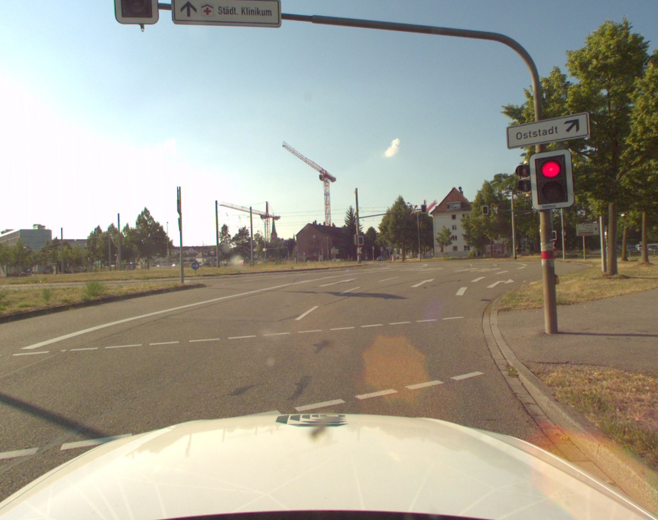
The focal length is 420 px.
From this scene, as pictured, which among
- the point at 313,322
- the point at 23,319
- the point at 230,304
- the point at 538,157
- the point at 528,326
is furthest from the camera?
the point at 538,157

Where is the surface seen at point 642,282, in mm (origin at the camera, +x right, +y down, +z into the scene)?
(10907, 789, 15573)

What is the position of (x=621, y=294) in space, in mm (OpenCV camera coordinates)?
(8171, 963, 12485)

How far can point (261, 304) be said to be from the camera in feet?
44.0

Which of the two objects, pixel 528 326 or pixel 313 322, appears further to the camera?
pixel 313 322

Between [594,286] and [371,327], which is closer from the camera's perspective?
[371,327]

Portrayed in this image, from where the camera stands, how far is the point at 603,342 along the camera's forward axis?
681 cm

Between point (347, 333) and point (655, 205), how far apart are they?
22.4m

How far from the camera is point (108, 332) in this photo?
28.1 feet

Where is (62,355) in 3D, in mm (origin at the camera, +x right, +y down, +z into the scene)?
(-4240, 1499, 6482)

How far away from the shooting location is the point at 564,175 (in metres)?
16.0

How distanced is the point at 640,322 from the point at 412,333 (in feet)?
13.7

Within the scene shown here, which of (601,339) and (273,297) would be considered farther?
(273,297)

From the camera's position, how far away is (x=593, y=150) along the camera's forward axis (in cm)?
1656

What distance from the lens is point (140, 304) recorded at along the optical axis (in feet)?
45.3

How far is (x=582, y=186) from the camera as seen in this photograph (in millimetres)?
16538

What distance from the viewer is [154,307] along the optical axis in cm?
1304

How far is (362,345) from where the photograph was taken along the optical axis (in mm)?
7046

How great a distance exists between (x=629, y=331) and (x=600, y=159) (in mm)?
12298

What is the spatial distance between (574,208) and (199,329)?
73410 millimetres

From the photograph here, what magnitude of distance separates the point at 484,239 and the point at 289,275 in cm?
5514

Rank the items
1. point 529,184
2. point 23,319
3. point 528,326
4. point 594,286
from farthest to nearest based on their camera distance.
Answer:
point 529,184 > point 594,286 > point 23,319 > point 528,326

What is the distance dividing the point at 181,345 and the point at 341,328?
3.23 m
